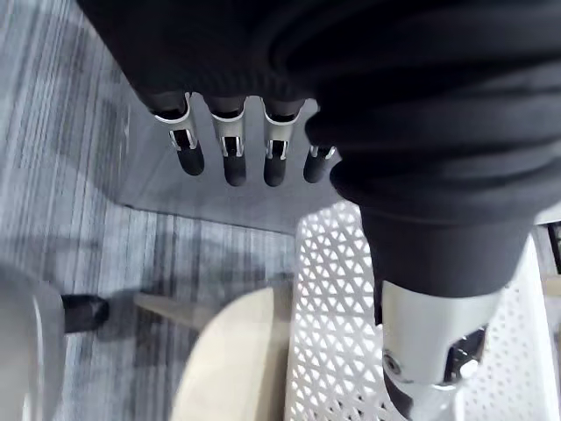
The spot at (264, 260) has a depth from the camera of 68.7 cm.
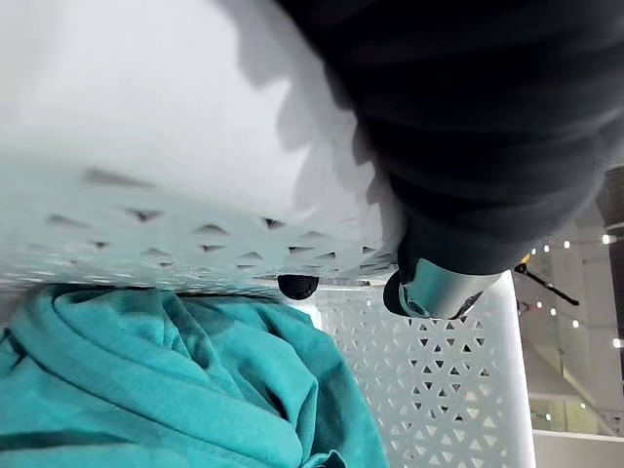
The spot at (565, 142) has a depth from the camera of 4.4 cm.
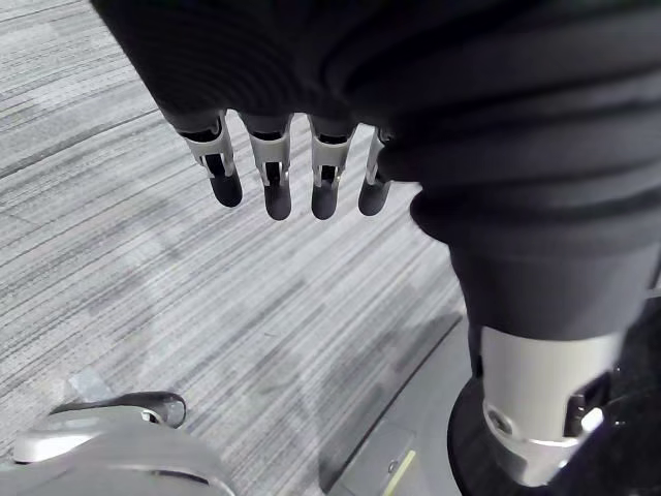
The spot at (225, 167) has a depth from the camera of 14.6 cm.
